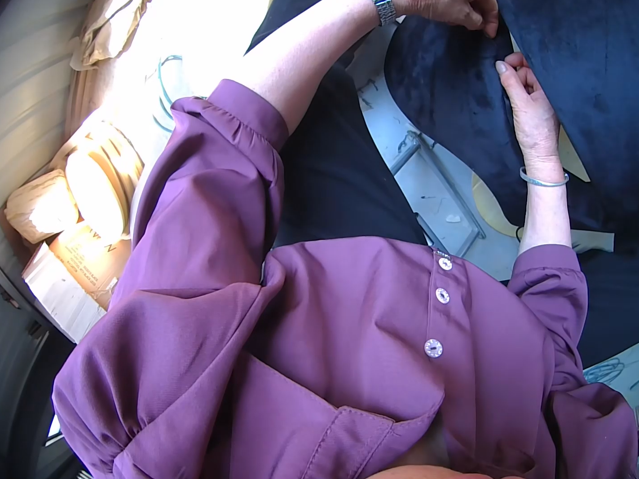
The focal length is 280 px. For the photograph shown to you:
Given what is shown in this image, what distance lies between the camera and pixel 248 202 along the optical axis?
22.0cm

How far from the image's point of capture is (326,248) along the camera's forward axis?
22.8 cm

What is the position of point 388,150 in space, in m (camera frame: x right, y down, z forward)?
(0.166, -0.222, 0.641)

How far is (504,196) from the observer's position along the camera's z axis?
15.50 inches

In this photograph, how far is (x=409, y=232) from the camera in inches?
13.30

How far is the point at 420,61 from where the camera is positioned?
0.330 meters

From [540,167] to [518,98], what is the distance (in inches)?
3.27

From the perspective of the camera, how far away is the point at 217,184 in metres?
0.197

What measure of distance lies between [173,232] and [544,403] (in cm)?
30.3

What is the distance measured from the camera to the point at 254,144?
0.205 m

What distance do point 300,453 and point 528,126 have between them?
0.343 metres

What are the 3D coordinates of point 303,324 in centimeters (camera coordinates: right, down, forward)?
(-1.0, 5.0, 15.9)

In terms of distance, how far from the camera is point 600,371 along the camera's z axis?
95.4 cm

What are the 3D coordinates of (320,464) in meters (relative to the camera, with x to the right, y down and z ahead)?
(-0.004, 0.097, 0.090)

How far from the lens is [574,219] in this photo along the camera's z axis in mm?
277

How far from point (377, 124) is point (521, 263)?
1.544 ft
